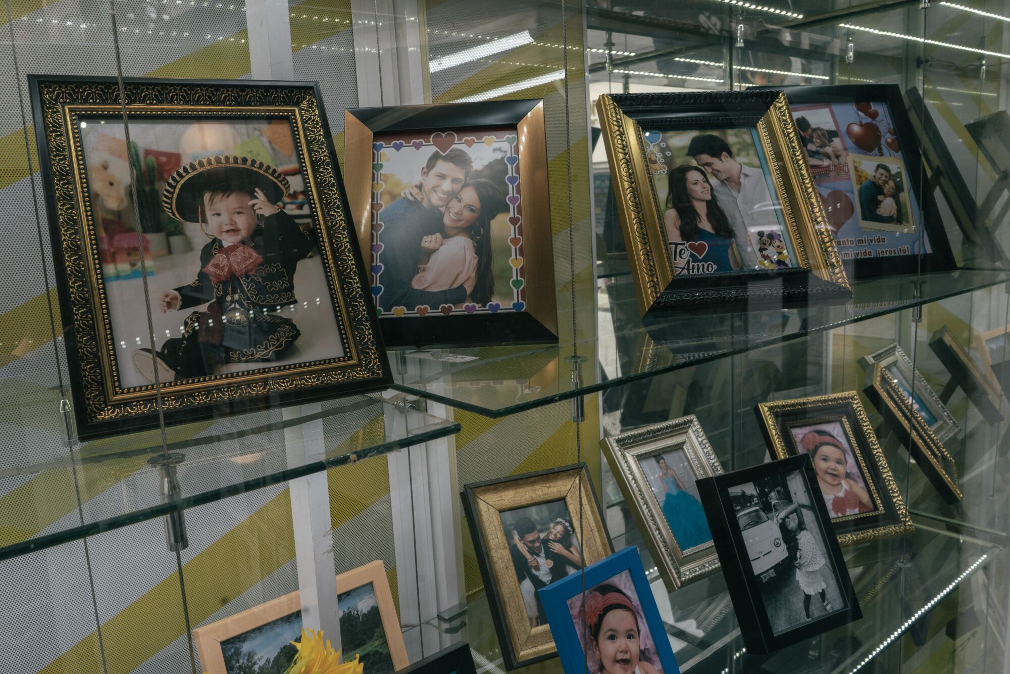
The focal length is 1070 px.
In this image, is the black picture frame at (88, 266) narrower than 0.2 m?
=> no
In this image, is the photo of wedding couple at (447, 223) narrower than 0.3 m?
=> yes
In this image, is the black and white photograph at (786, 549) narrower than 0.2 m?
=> yes
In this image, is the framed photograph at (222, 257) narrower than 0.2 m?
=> no
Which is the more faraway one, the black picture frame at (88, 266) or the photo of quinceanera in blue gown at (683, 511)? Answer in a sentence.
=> I'd go with the photo of quinceanera in blue gown.
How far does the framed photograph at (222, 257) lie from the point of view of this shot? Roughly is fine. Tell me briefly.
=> 1.0 m.
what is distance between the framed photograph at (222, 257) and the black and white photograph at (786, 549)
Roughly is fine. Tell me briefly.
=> Around 0.8 m, point to point.
